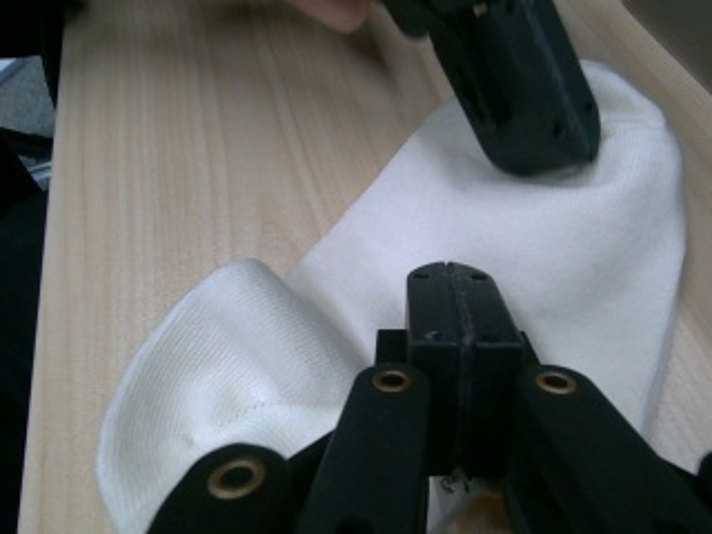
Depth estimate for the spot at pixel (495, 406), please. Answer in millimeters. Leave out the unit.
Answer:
66
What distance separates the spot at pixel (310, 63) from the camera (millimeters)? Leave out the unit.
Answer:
174
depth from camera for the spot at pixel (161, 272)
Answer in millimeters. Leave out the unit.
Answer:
143
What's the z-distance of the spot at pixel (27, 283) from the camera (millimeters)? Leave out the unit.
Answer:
235
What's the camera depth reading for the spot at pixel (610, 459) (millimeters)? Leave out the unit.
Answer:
45
